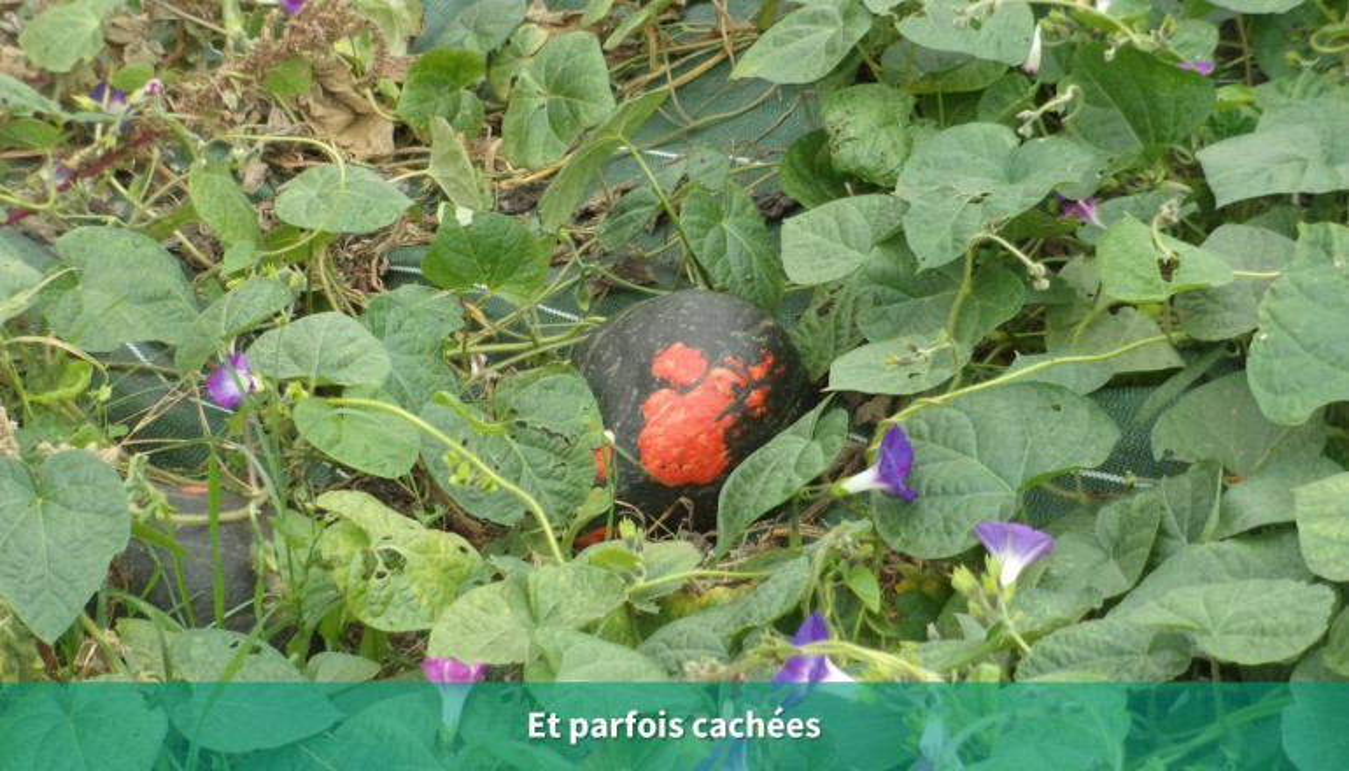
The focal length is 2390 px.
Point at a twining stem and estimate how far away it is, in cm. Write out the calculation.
Pixel: (1022, 374)
Edges: (885, 423), (1162, 335)
Size in pixels = √((1162 − 885)² + (423 − 335)²) = 291 px
Physical size ≈ 18.4 cm
Depth = focal length × physical size / size in pixels = 2390 × 18.4 / 291 = 151.1 cm
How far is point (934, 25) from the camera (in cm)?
170.3
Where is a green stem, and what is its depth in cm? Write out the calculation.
Pixel: (470, 459)
Edges: (340, 396), (565, 558)
Size in pixels = √((565 − 340)² + (558 − 396)²) = 277 px
Physical size ≈ 17.0 cm
Depth = focal length × physical size / size in pixels = 2390 × 17.0 / 277 = 146.7 cm
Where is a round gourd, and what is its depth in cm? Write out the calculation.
Pixel: (691, 393)
Edges: (636, 505), (736, 298)
Size in pixels = √((736 − 636)² + (505 − 298)²) = 230 px
Physical size ≈ 16.1 cm
Depth = focal length × physical size / size in pixels = 2390 × 16.1 / 230 = 167.3 cm
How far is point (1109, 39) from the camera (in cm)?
166.6
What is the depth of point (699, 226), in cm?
177.2
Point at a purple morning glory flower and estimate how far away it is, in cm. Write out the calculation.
Pixel: (887, 468)
Edges: (861, 491), (908, 438)
Size in pixels = √((908 − 861)² + (491 − 438)²) = 71 px
Physical size ≈ 4.3 cm
Depth = focal length × physical size / size in pixels = 2390 × 4.3 / 71 = 144.7 cm
